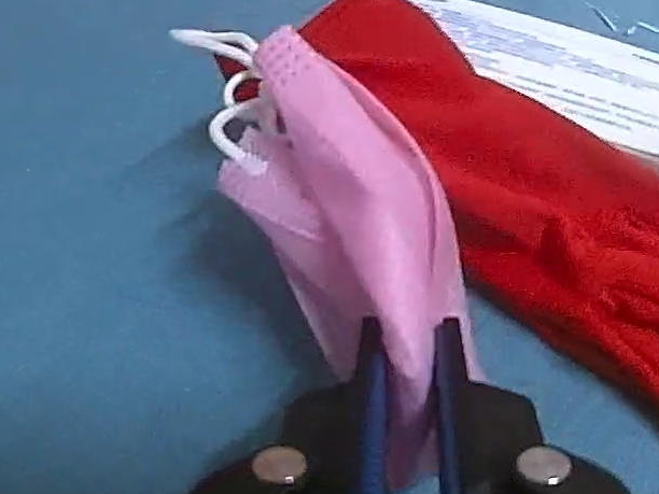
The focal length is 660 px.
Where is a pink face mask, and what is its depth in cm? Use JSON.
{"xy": [337, 185], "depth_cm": 11.7}
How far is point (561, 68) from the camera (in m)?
0.197
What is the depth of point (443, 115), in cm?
17.3
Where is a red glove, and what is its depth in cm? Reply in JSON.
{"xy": [635, 282], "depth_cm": 15.7}
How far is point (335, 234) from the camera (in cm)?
11.8
